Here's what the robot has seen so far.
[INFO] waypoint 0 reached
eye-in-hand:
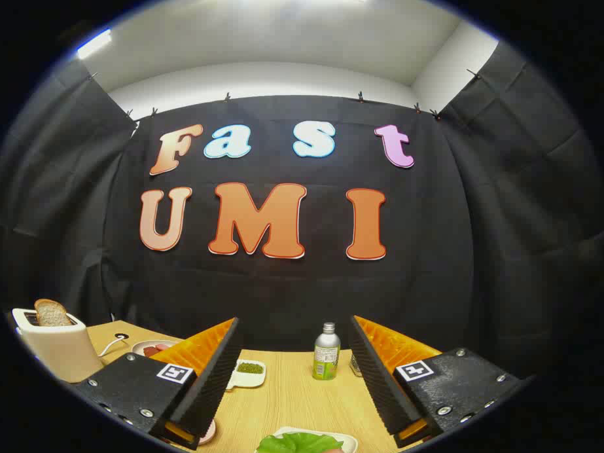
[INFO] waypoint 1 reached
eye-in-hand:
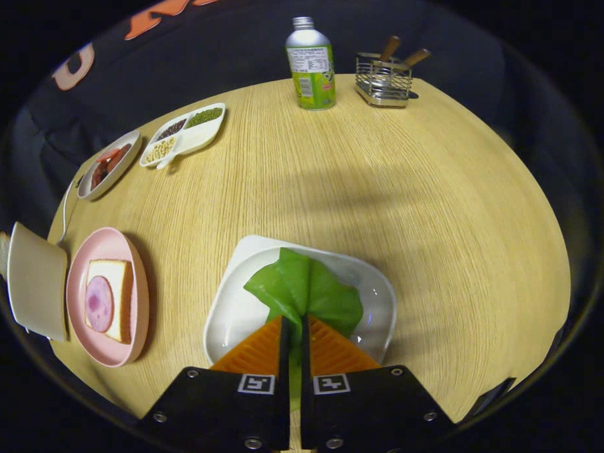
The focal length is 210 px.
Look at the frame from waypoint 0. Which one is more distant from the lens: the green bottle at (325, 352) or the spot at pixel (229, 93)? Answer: I think the spot at pixel (229, 93).
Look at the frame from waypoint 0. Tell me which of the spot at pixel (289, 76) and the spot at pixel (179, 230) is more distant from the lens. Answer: Farther: the spot at pixel (289, 76)
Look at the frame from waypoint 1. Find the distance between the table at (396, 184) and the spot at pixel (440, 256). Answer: roughly 98 millimeters
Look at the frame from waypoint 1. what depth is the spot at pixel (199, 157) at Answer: The spot at pixel (199, 157) sits about 280 millimeters away.
